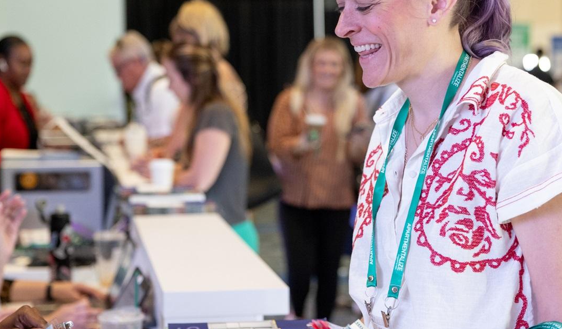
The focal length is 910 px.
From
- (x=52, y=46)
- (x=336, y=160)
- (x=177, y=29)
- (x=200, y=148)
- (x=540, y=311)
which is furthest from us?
(x=52, y=46)

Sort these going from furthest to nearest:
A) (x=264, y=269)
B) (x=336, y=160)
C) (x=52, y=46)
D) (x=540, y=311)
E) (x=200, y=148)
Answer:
(x=52, y=46) > (x=336, y=160) > (x=200, y=148) > (x=264, y=269) > (x=540, y=311)

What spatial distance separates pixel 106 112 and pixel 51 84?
21.1 inches

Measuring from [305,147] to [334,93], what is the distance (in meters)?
0.32

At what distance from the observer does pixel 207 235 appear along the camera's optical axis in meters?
2.14

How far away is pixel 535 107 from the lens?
1.13 m

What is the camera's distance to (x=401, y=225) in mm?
1216

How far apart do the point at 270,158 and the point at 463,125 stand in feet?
11.6

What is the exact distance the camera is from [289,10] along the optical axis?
1285cm

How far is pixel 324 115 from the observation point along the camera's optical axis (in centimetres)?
428

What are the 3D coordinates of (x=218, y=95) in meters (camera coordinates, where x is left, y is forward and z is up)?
(0.25, 3.68, 0.28)

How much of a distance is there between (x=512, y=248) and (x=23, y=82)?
15.2 feet

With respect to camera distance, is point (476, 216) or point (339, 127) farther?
point (339, 127)

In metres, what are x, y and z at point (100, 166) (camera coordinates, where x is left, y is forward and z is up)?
(0.77, 3.97, -0.01)

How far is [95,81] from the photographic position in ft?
27.7

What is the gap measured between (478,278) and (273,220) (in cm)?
782

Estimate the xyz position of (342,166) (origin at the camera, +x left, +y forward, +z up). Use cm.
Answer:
(-28, 422, -1)

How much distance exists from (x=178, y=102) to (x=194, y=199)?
11.4 feet

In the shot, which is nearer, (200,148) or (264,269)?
(264,269)

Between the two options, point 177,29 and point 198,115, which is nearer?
point 198,115

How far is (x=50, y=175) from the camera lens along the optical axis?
390cm

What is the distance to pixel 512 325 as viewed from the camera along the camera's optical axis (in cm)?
116

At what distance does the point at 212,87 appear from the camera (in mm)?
3678
